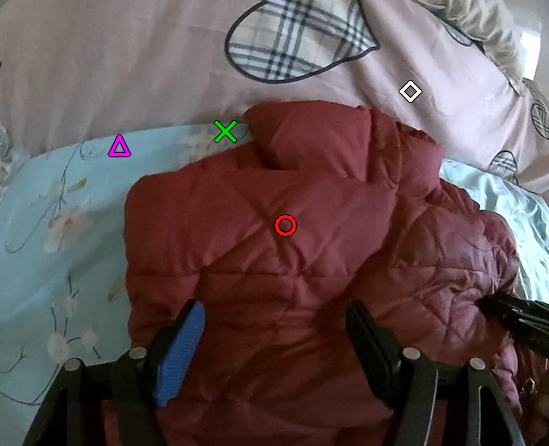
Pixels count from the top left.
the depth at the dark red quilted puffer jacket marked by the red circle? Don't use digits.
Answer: One hundred thirty-two millimetres.
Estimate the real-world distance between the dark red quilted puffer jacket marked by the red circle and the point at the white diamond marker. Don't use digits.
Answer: Three hundred seven millimetres.
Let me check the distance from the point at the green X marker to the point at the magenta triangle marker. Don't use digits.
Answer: One hundred thirty-seven millimetres.
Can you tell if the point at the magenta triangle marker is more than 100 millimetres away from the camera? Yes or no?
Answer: Yes.
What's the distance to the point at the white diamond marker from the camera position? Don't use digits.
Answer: Two hundred eighty-one millimetres.
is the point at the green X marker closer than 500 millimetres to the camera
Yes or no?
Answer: Yes.
